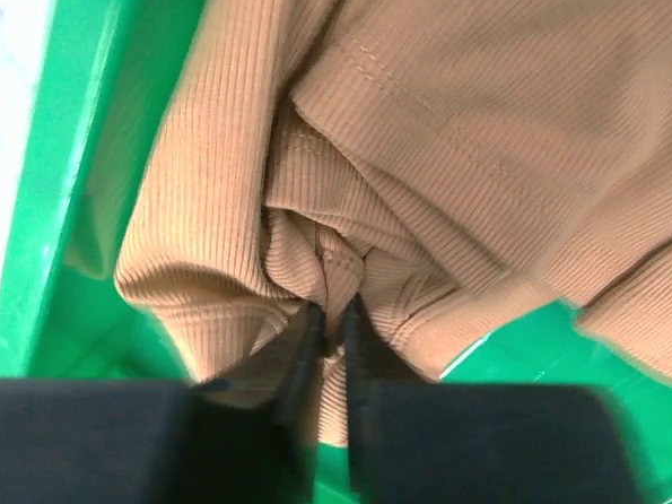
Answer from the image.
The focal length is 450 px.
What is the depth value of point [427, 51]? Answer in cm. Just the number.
9.8
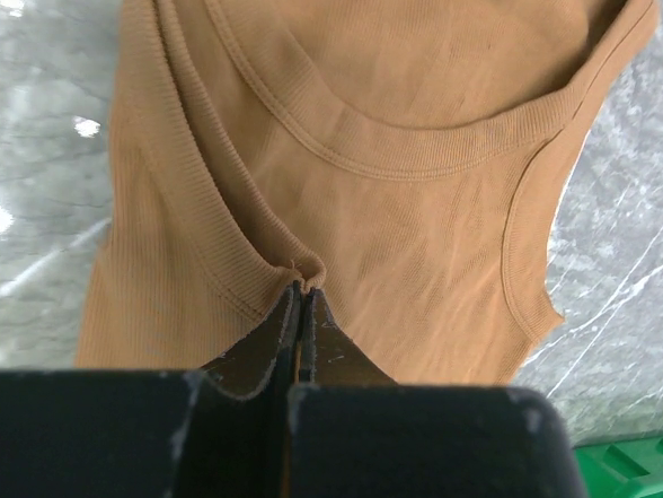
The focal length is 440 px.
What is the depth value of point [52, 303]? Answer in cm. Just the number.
16.1
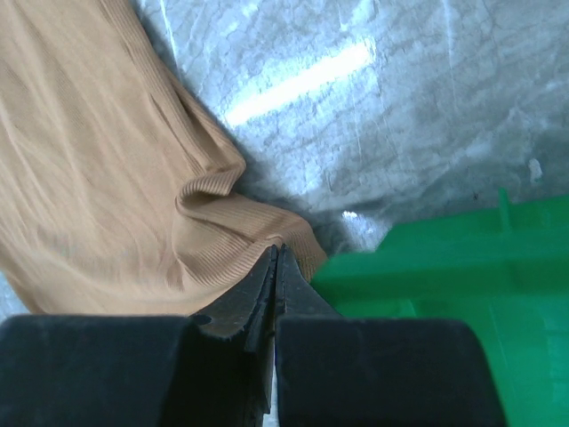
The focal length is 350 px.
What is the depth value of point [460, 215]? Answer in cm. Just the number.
13.9
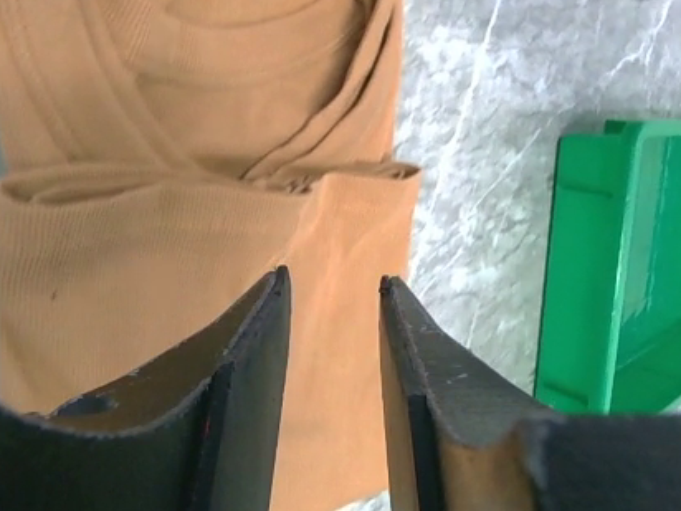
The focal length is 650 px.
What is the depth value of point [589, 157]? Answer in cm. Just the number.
43.0
